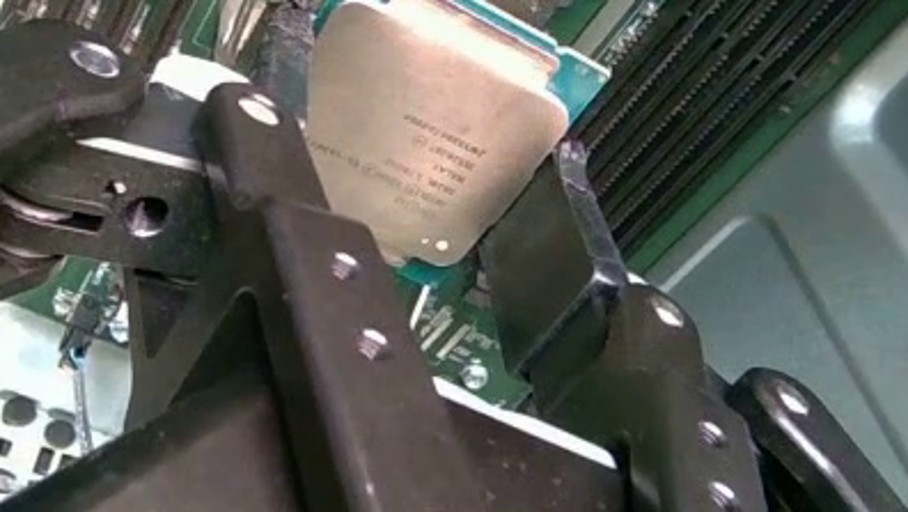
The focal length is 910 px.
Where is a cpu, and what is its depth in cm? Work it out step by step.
Position in the image: (445, 102)
Edges: (312, 53), (528, 183)
Size in the image = √((528 − 312)² + (183 − 53)²) = 252 px
Actual size ≈ 4.3 cm
Depth = focal length × actual size / size in the image = 910 × 4.3 / 252 = 15.5 cm
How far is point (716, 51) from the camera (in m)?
0.197
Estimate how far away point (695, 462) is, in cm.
8.9
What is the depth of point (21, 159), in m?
0.093
